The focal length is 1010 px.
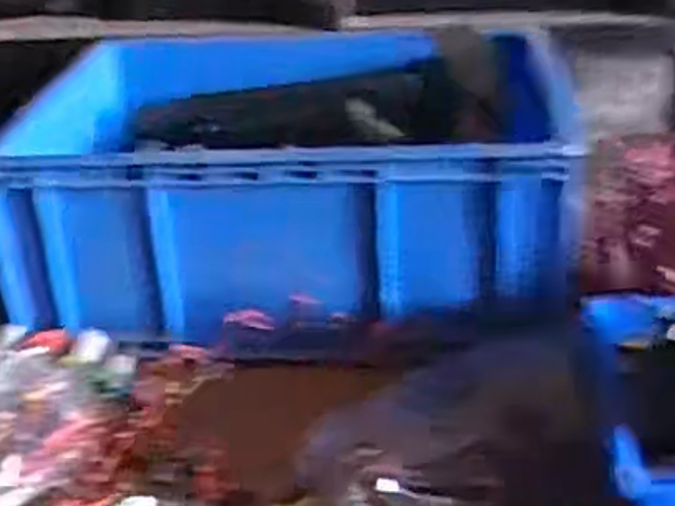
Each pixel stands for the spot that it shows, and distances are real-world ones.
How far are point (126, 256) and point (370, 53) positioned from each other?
36.4 cm

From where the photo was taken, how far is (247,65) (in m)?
1.065

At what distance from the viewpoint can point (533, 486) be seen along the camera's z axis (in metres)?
0.657

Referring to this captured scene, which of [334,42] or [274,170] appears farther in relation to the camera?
[334,42]

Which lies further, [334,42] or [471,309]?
[334,42]

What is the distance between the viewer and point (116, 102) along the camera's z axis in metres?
1.031

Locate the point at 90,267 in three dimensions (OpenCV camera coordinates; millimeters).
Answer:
(-206, 12, 839)

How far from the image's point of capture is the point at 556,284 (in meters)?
0.807

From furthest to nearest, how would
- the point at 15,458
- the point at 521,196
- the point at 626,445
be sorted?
the point at 521,196, the point at 15,458, the point at 626,445

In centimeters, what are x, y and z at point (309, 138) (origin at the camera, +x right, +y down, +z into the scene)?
(-2.5, -10.2, 90.5)

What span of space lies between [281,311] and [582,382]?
24.8 centimetres

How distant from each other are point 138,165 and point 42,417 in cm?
21.4

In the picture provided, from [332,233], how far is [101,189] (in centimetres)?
19.1

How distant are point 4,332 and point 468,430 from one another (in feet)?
1.323

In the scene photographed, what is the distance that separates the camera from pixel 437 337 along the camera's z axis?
816mm

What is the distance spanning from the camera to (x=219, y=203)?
80.1cm

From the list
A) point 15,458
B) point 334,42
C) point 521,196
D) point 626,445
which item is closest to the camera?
point 626,445

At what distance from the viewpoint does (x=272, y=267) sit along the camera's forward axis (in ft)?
2.657

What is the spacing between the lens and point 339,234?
799 millimetres

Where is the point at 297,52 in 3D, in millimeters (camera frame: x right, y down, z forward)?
(-42, -213, 1069)

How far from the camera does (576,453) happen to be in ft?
2.144

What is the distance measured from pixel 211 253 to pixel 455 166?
207mm
